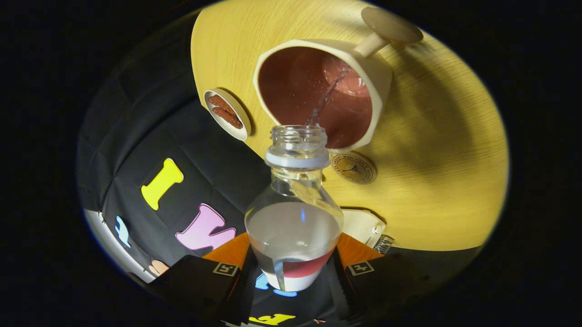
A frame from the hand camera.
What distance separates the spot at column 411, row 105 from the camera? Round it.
0.11 meters
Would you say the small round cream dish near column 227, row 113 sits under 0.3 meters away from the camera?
no
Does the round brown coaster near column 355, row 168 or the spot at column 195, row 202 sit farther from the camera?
the spot at column 195, row 202
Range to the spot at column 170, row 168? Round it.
0.56 meters
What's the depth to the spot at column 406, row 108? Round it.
0.12 meters
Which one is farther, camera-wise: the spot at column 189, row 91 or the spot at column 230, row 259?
the spot at column 189, row 91
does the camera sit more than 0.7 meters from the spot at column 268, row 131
no
